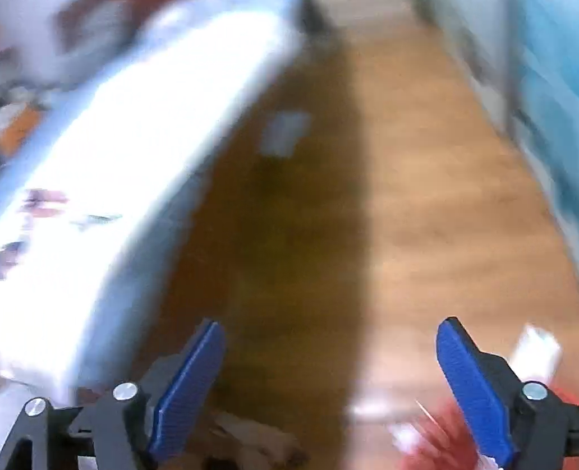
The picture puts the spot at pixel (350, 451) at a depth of five hundred seventy-three millimetres.
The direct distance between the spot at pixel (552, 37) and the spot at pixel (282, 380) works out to nine hundred twenty-six millimetres.
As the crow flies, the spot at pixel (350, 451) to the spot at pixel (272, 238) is six hundred fourteen millimetres.
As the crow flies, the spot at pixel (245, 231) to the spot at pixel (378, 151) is four hundred ninety millimetres.
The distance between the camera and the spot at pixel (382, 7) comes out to one thousand four hundred seventy-three millimetres.
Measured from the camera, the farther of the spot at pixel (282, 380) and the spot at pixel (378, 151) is the spot at pixel (378, 151).
